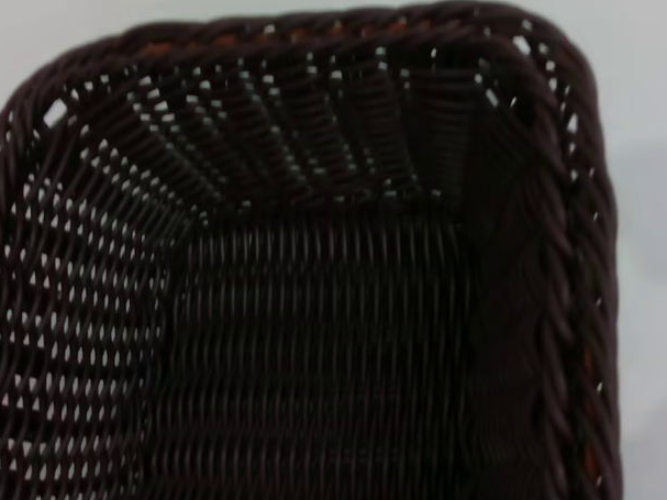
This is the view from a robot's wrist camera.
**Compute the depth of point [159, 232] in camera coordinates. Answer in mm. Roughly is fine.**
312 mm.

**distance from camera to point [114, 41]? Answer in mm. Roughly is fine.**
Approximately 240 mm.

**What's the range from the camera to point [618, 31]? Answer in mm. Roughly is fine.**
Roughly 295 mm.

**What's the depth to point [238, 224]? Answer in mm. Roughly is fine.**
Roughly 316 mm from the viewpoint.

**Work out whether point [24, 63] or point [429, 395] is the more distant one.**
Probably point [24, 63].

